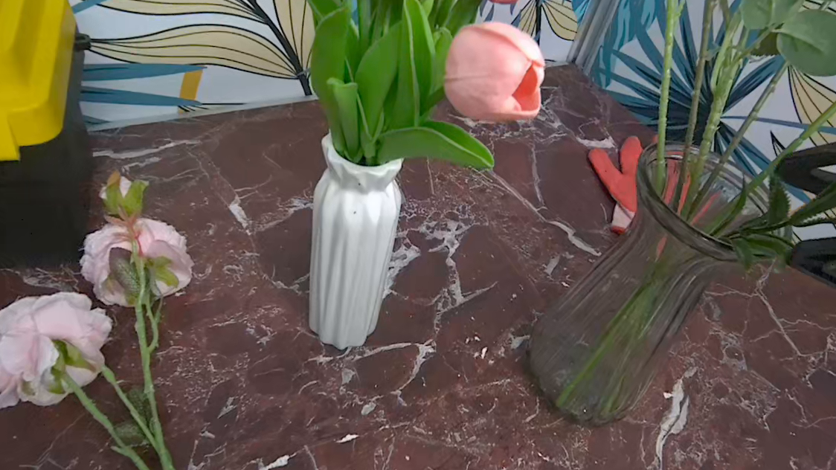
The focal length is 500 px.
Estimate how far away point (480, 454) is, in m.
0.399
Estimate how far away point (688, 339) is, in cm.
53.0
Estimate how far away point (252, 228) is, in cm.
49.8
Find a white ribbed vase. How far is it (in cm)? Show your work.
Position in the image: (357, 192)
Endpoints: (312, 238), (392, 249)
Size in pixels = √((392 - 312)² + (249 - 238)²) = 81 px
True size ≈ 5.6 cm
Distance = focal length × true size / size in pixels = 500 × 5.6 / 81 = 34.6 cm
